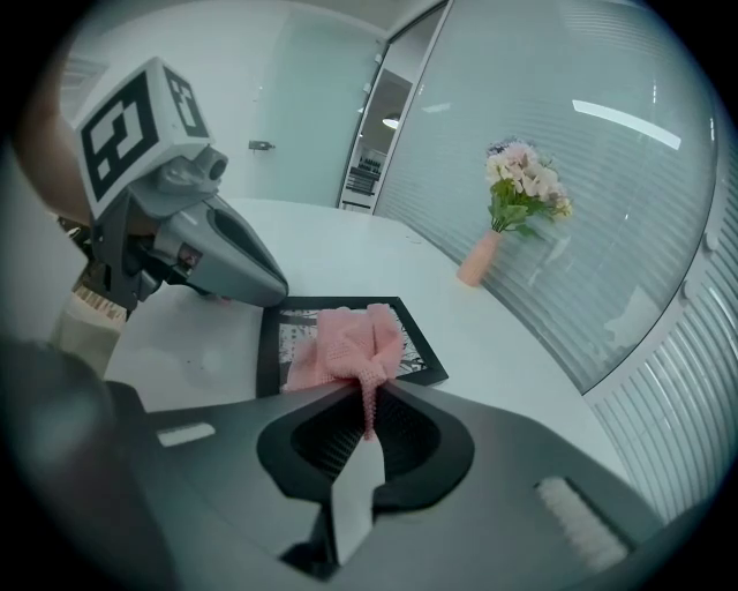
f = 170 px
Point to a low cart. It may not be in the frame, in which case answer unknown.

unknown

Find a pink cloth and give the pixel. It may not be in the frame, in which case answer unknown.

(344, 348)

